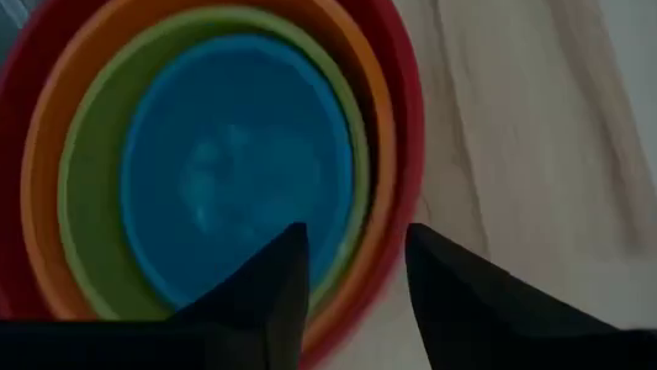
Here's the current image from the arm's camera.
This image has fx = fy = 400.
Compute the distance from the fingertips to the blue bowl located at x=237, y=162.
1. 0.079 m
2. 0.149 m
2
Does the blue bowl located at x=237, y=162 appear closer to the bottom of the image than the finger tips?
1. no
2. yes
1
